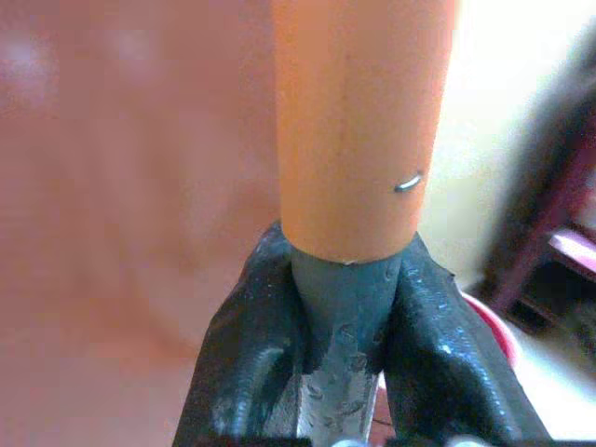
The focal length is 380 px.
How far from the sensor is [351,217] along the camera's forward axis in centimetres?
5.7

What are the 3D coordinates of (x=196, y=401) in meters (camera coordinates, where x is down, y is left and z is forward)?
(0.027, 0.016, 0.058)

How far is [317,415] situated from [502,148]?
0.832 meters

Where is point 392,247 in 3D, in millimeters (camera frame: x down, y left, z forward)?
(4, -15, 61)

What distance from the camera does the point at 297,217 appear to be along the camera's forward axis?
61 millimetres

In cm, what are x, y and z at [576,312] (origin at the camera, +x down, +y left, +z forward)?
(21.4, -66.8, 92.2)

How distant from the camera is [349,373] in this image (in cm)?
7.5

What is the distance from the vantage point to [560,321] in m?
0.957

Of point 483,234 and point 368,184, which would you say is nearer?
point 368,184

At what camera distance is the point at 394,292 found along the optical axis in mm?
69

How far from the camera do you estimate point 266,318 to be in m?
0.062

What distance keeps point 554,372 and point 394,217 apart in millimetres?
1093

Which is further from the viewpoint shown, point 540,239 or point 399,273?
point 540,239

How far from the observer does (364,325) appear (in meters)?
0.068

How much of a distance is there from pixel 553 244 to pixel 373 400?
96.1 cm

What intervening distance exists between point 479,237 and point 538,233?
0.134m

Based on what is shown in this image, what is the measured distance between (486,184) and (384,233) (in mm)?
844

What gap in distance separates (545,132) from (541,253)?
277 millimetres

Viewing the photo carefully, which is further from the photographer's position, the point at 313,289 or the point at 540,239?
the point at 540,239

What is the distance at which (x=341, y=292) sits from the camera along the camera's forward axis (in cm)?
6.4

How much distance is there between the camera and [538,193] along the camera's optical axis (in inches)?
34.49
